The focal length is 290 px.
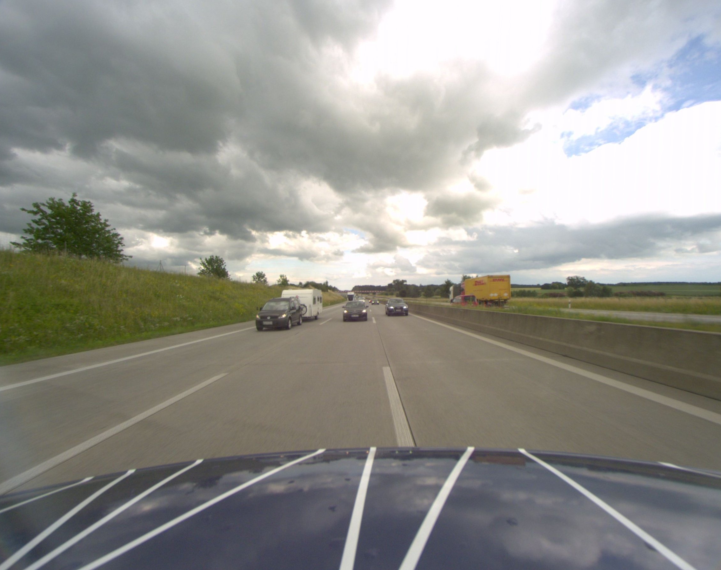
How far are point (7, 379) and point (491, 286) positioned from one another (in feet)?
106

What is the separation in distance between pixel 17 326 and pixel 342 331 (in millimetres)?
13488

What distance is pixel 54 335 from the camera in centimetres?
1313

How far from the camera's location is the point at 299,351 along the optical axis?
9480 mm

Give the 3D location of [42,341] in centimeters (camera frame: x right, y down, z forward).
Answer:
(-1309, 237, 1251)

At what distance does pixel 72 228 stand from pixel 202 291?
12.2 meters

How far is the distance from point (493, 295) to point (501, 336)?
845 inches

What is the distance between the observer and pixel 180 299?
24.3 meters

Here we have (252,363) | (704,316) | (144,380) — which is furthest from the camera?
(704,316)

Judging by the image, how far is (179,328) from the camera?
65.6 ft

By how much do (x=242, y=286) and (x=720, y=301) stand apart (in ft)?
195

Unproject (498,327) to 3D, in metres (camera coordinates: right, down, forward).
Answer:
(5.23, 1.60, 10.53)

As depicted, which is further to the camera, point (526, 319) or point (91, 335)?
point (91, 335)

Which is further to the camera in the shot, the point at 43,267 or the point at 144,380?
the point at 43,267

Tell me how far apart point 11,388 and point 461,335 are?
12871 millimetres

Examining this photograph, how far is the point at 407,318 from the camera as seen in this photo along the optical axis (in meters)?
22.8

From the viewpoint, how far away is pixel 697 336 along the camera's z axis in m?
4.66

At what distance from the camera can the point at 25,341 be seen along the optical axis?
1188 centimetres

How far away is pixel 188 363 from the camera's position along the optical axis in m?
8.24

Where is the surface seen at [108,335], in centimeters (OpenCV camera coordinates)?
(-1273, 259, 1521)

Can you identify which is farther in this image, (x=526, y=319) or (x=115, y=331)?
(x=115, y=331)

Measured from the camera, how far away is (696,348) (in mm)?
4022

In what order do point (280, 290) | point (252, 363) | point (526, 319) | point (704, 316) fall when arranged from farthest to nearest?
point (280, 290) > point (704, 316) > point (526, 319) > point (252, 363)
